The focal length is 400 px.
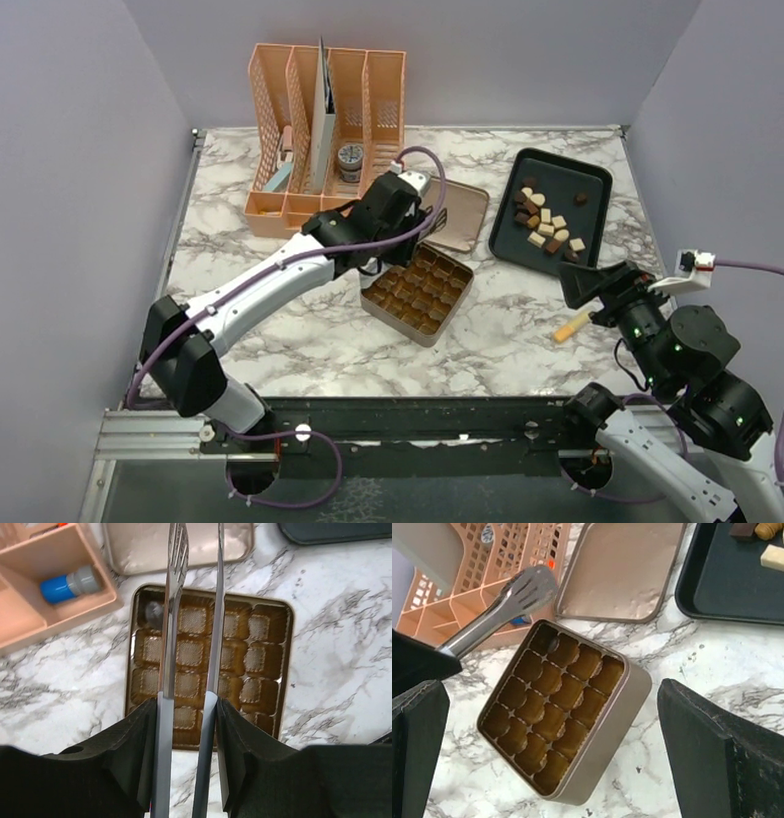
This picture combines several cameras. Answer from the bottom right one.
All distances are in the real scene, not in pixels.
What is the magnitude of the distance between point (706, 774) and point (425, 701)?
8.6 centimetres

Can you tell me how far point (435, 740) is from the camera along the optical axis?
0.136 m

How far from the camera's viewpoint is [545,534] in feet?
2.077

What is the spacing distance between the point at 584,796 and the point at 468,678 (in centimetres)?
33.5

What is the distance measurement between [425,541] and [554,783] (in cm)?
43.6

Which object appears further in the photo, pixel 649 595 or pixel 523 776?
pixel 649 595

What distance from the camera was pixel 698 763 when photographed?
0.107 m

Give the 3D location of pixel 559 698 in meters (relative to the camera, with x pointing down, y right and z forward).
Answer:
(0.034, -0.036, 0.504)

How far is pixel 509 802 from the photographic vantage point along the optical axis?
54.6cm

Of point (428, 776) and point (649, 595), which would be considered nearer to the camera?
point (428, 776)

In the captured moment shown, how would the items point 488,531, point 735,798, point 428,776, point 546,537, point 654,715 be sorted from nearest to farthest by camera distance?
point 735,798 < point 428,776 < point 654,715 < point 546,537 < point 488,531

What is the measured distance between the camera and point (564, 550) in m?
0.664

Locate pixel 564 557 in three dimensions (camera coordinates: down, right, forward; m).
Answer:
(-0.191, -0.040, 0.660)

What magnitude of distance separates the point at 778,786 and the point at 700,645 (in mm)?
413

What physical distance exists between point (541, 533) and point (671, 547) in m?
0.214

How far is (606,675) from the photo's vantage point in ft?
1.558

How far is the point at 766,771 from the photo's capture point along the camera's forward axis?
0.072m

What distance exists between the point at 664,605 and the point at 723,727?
1.416 feet

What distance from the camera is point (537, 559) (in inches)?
24.07

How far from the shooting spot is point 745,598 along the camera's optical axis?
1.480ft

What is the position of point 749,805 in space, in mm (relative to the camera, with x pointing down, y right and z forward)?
(26, 31, 79)

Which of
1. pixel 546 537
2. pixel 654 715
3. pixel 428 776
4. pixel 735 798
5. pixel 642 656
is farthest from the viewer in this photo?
pixel 546 537

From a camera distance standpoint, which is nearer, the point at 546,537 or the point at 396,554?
the point at 546,537
